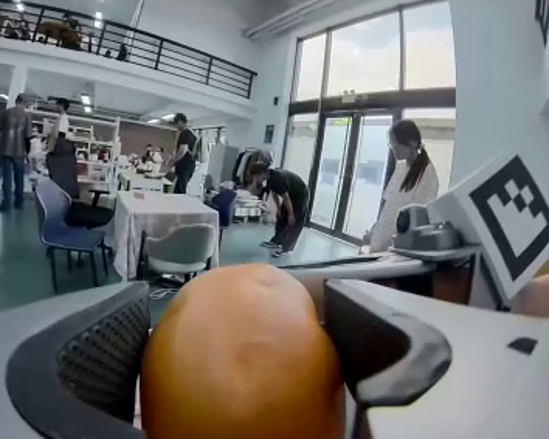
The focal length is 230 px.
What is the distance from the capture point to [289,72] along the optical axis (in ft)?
15.366

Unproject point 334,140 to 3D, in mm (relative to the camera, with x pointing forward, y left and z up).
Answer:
(4438, -1210, 1521)

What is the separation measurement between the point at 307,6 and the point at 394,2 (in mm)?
1758

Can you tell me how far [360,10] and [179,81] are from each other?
3.921m

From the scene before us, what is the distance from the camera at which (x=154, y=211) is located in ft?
4.695

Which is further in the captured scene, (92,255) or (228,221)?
(228,221)

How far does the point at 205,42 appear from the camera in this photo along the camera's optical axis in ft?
13.971

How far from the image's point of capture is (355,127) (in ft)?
13.383

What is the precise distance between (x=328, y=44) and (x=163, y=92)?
3.649m

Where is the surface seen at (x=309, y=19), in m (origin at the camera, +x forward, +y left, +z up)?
(4.008, -0.934, 4.287)

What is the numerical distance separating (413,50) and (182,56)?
4561 millimetres

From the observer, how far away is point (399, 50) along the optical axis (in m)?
3.218

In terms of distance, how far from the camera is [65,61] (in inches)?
97.52

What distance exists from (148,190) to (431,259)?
245.6 centimetres

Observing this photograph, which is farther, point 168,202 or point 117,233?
point 168,202

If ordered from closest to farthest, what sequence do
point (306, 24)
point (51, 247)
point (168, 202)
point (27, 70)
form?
1. point (51, 247)
2. point (168, 202)
3. point (27, 70)
4. point (306, 24)

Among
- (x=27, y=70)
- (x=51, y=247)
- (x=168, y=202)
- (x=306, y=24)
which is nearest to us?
(x=51, y=247)

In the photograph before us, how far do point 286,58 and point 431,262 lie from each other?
5884 millimetres

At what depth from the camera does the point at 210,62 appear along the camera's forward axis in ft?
14.236

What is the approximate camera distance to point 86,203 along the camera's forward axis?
1929 millimetres

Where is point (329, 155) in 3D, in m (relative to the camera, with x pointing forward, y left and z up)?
(4.557, -1.120, 1.237)

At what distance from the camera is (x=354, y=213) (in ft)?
14.112
